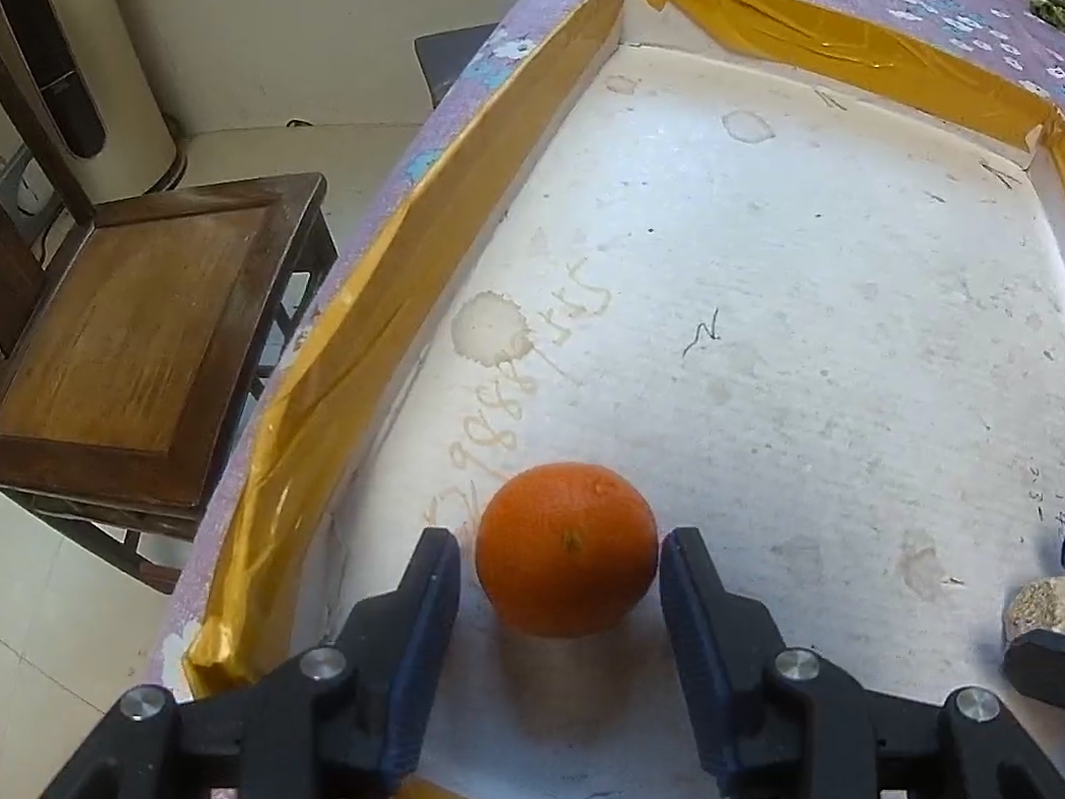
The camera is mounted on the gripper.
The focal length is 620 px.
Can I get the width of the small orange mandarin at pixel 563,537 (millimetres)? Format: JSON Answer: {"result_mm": 34}
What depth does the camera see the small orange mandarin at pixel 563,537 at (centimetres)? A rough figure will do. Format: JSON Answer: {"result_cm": 10}
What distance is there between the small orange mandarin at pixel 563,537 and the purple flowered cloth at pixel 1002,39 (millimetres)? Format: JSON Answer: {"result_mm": 538}
